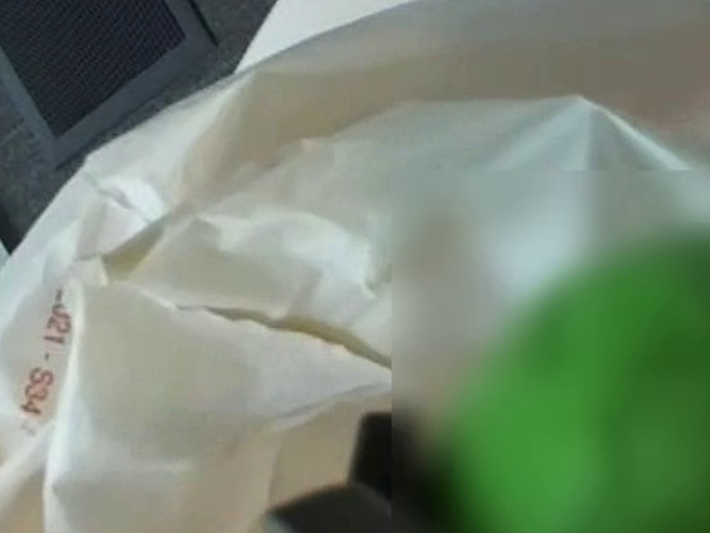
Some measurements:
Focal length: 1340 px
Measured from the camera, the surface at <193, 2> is 51 in away.
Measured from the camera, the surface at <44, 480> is 11 in away.
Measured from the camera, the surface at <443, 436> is 6 in away.
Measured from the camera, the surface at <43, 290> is 11 in away.
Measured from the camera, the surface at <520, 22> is 10 in away.
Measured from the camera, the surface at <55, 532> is 11 in away.
